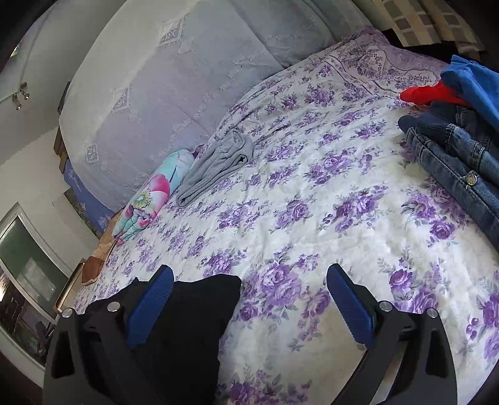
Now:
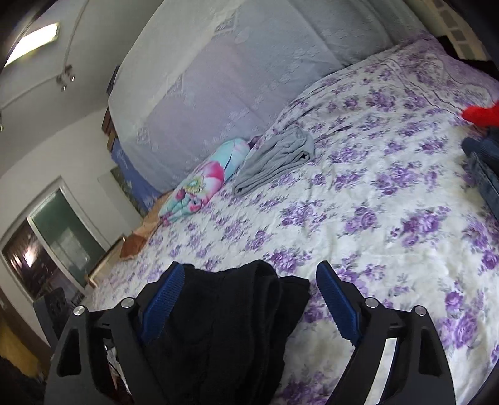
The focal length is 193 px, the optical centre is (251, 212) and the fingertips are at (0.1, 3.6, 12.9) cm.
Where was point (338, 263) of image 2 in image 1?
[270, 258]
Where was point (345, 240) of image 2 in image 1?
[277, 234]
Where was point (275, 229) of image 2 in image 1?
[213, 233]
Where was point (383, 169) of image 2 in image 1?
[316, 161]
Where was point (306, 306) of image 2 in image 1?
[239, 303]
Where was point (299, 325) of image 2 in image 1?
[235, 324]
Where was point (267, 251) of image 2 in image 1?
[205, 255]
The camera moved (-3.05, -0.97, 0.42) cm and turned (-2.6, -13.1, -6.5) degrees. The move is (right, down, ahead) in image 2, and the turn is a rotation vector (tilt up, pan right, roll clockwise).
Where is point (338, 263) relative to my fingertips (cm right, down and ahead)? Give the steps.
Same point in image 1: (270, 258)
Lens distortion: too large to triangulate
Estimated depth ~ 16.8 cm
Right of the camera ~ 8.5 cm
Down from the camera ~ 4.9 cm
Offset = (right, down, depth) - fingertips = (8.5, 4.9, 16.8) - (0.1, 3.6, 12.9) = (8.4, 1.3, 3.9) cm
Between the fingers? no
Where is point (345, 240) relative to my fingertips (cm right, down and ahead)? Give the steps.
Same point in image 1: (277, 234)
Lens distortion: too large to triangulate
Estimated depth ~ 18.8 cm
Right of the camera ~ 10.1 cm
Down from the camera ~ 3.0 cm
Offset = (right, down, depth) - fingertips = (10.1, 3.0, 18.8) - (0.1, 3.6, 12.9) = (10.0, -0.6, 5.9) cm
Between the fingers? no
